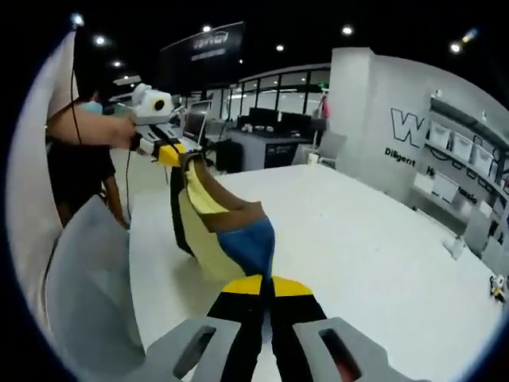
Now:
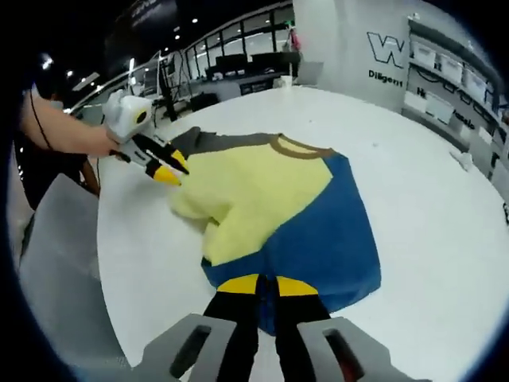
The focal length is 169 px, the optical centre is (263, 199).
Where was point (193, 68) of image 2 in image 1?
[225, 108]
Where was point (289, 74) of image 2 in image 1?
[313, 143]
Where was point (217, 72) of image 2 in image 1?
[248, 123]
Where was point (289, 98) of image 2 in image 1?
[312, 183]
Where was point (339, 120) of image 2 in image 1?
[351, 219]
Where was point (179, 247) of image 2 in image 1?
hidden
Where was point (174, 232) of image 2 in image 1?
hidden
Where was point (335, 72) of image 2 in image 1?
[355, 147]
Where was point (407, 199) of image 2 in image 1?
[387, 298]
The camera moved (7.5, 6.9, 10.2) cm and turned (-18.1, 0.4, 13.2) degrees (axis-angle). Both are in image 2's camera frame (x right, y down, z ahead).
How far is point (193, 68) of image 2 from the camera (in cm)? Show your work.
In image 1: (225, 108)
Lens distortion: too large to triangulate
Depth by eye ~ 445.5 cm
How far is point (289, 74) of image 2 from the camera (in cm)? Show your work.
In image 1: (313, 143)
Lens distortion: too large to triangulate
Depth by eye ~ 204.5 cm
